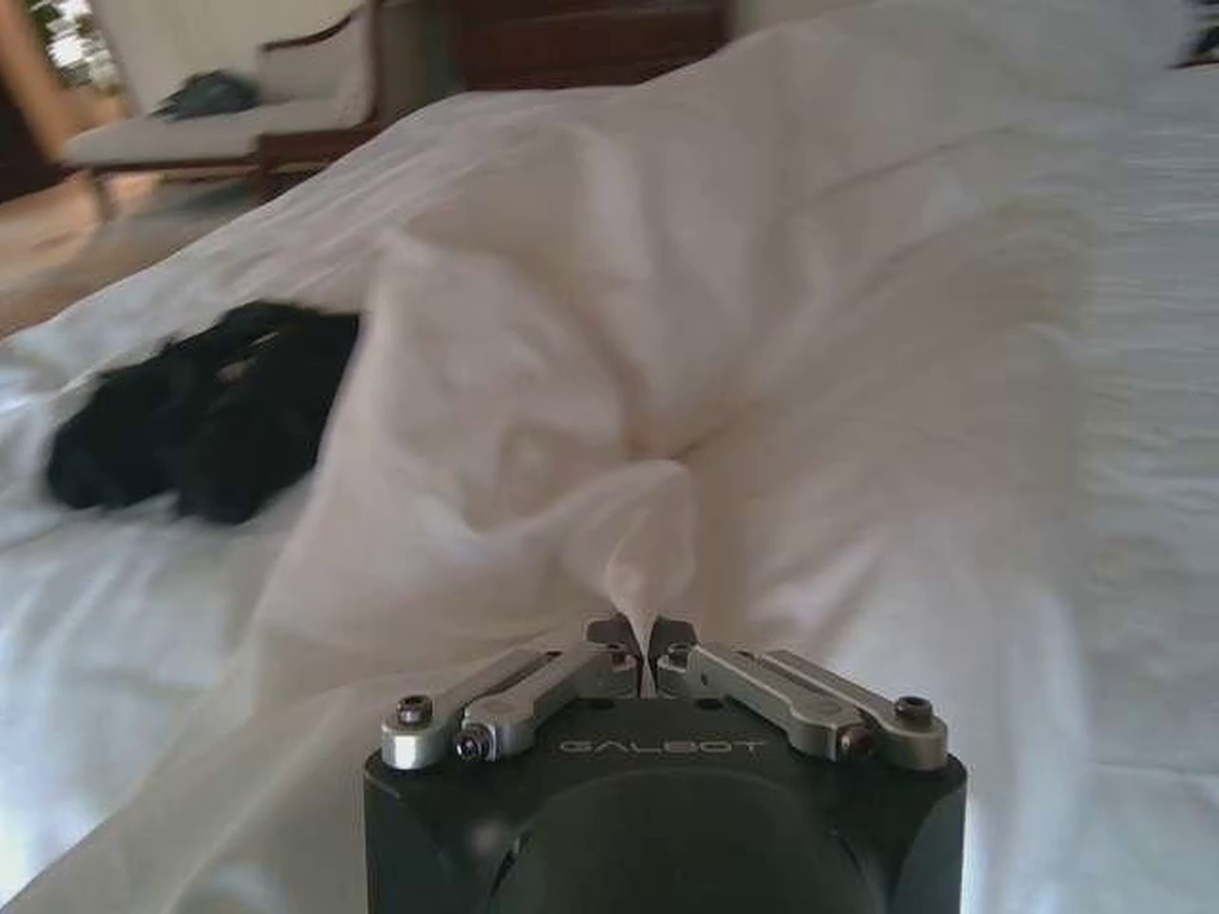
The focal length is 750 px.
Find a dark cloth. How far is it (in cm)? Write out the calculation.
Location: (210, 94)
Edge pixels: (164, 99), (255, 87)
Size in pixels = √((255 - 164)² + (99 - 87)²) = 92 px
Physical size ≈ 43.6 cm
Depth = focal length × physical size / size in pixels = 750 × 43.6 / 92 = 355.4 cm
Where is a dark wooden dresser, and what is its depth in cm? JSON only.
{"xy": [509, 42], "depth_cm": 293.7}
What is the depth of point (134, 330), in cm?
80.9
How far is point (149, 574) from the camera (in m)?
0.471
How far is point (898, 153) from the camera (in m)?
0.533
